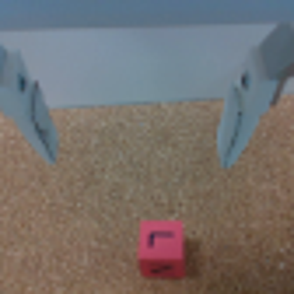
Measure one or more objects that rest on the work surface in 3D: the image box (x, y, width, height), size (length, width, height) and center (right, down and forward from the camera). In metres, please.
pink cube: [136, 220, 50, 56], [0.037, 0.034, 0.036], [0.013, 0.086, 0.306] m

